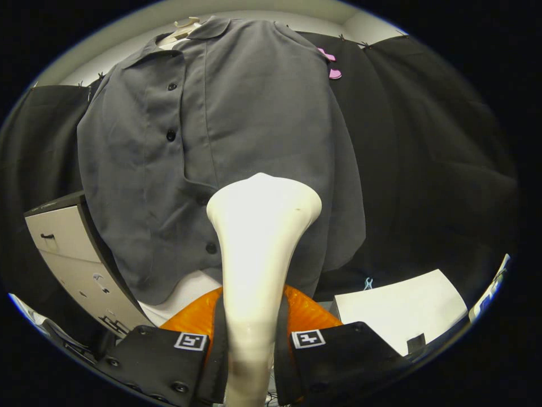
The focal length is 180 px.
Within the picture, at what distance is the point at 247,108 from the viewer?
0.21 meters

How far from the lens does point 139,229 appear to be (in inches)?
9.67

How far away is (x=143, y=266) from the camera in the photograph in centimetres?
25.8

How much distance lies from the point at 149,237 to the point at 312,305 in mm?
270

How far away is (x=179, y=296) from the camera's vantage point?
29.1 cm

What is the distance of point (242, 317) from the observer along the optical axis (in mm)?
88

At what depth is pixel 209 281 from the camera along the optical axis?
27.8 centimetres

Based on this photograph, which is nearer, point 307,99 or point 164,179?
point 307,99

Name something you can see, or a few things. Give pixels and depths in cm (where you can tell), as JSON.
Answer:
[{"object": "grey cabinet", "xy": [72, 248]}, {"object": "cream-white plastic garment steamer", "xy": [258, 248], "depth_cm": 11.8}, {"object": "pale hanger", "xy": [181, 29]}, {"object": "dark grey short-sleeved button-up shirt", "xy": [235, 140], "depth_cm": 22.6}, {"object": "white sheet", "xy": [399, 307]}]

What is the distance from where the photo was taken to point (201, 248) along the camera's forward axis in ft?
0.84

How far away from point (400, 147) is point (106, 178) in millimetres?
1258

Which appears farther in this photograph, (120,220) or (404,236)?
(404,236)

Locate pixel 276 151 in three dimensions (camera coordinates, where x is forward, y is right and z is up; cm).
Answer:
(22.5, 0.8, 7.5)

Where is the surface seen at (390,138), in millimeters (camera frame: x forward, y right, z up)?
(846, 702, 436)

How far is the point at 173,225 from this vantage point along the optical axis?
0.807 feet

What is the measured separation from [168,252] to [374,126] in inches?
43.51

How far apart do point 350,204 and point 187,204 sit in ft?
0.80
